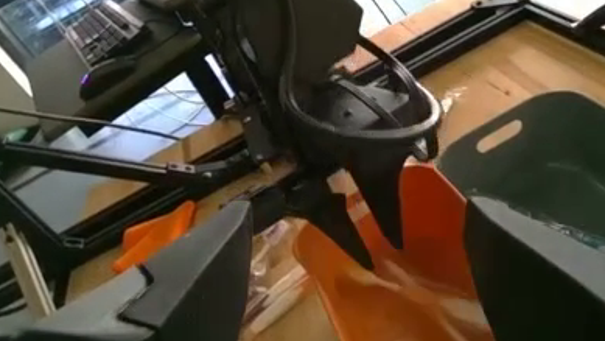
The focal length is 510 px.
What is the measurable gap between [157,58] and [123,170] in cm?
42.0

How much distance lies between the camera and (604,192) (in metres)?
0.434

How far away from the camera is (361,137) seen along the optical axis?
0.296 metres

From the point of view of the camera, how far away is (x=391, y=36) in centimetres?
78.2

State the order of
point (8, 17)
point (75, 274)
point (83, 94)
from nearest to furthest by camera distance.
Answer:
1. point (75, 274)
2. point (83, 94)
3. point (8, 17)

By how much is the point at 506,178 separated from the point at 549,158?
0.152 feet

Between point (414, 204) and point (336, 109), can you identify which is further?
point (414, 204)

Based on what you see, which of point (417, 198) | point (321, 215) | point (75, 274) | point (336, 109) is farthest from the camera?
point (75, 274)

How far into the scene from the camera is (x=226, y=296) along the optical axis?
8.6cm

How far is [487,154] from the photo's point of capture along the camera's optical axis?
46.3 centimetres

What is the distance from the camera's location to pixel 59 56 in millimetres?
1269

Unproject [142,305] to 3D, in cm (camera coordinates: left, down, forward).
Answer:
(2.0, 1.7, 6.4)

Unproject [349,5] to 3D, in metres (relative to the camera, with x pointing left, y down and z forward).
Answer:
(-0.025, -0.089, 0.266)

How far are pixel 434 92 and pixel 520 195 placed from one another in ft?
0.729

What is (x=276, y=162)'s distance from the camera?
682 mm

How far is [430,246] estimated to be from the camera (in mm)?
474

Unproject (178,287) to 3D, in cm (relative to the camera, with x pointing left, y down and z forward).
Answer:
(1.6, 1.5, 6.9)

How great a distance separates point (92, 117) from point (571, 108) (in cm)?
81.5

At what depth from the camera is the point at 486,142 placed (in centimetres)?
45.9

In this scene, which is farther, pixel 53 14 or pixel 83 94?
pixel 53 14

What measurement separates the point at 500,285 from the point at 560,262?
0.059 ft

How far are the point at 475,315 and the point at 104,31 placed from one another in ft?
3.565

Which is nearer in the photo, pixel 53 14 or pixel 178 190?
pixel 178 190
